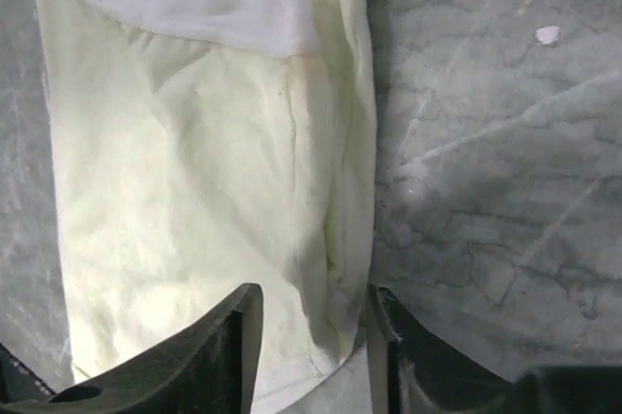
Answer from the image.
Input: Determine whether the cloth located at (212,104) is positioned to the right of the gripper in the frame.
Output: No
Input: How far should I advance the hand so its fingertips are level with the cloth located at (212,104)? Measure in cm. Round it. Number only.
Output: 5
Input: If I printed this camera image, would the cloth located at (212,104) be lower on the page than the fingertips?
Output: No
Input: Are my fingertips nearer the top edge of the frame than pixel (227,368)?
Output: Yes
